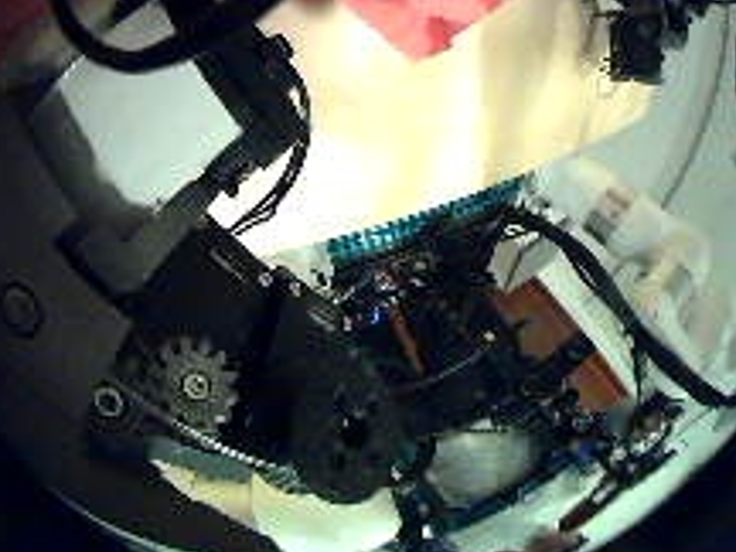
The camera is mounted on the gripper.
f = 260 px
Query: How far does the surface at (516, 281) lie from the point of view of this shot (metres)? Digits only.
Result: 1.310
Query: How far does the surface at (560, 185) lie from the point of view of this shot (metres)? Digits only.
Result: 0.324
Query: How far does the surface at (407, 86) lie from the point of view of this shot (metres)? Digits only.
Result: 0.141
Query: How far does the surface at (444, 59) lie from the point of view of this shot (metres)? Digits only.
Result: 0.129
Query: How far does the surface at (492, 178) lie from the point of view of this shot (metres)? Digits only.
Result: 0.261
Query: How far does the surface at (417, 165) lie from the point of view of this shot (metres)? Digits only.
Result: 0.207
